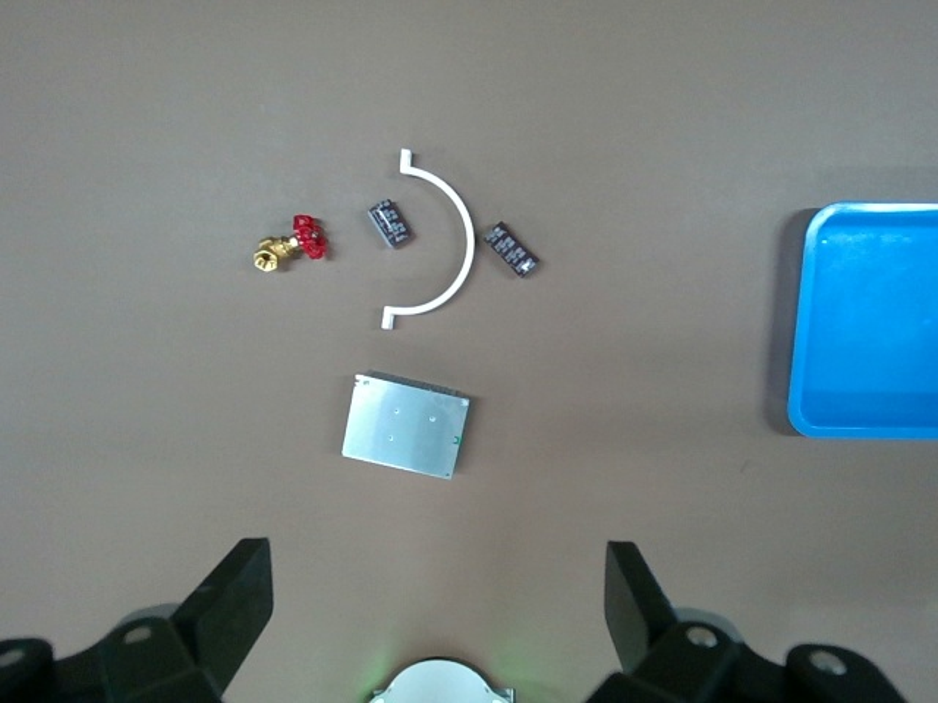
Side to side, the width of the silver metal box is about 130 mm.
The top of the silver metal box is 38 mm above the table.
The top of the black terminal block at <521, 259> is 26 mm above the table.
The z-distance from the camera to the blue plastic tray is 661 mm.
